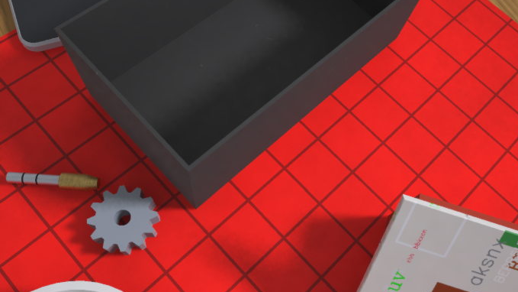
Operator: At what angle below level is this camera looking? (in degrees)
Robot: around 66 deg
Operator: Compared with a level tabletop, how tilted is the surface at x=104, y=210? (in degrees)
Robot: around 0 deg
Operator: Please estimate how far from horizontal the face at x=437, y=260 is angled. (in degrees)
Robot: around 47 deg
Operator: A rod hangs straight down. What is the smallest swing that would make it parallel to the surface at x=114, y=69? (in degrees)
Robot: around 0 deg
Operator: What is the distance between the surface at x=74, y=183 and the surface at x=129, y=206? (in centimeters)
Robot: around 3 centimetres
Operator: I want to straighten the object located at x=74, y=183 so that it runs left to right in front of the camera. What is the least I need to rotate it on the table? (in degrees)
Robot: around 3 deg
